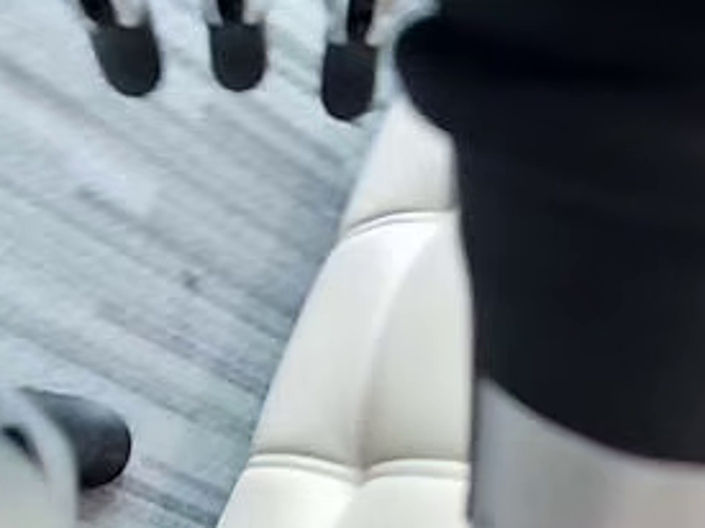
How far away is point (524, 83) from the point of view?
5.6 cm

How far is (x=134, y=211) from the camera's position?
0.631 m

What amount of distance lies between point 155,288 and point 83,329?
68 millimetres

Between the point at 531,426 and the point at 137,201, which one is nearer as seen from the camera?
the point at 531,426

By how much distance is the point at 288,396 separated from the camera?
55.0 centimetres

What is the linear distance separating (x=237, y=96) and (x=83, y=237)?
7.82 inches

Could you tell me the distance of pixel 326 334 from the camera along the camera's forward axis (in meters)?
0.550

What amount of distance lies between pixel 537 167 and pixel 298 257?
658mm

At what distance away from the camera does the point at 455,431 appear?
375mm

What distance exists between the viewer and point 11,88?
59.3 centimetres

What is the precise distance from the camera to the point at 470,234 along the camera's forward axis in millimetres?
61

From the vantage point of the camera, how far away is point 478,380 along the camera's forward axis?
0.065 meters

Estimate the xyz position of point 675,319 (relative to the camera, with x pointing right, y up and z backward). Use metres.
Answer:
(0.019, -0.003, -0.047)

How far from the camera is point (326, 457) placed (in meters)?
0.460

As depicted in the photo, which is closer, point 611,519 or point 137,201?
point 611,519

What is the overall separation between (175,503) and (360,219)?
0.871 ft

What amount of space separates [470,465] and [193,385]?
582 mm

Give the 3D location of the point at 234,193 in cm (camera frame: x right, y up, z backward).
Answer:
(-10.6, 6.3, -68.4)

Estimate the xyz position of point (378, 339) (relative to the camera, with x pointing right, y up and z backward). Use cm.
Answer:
(1.5, -4.7, -48.1)

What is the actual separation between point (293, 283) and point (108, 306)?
16.8 centimetres

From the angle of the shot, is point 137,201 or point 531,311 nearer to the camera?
point 531,311
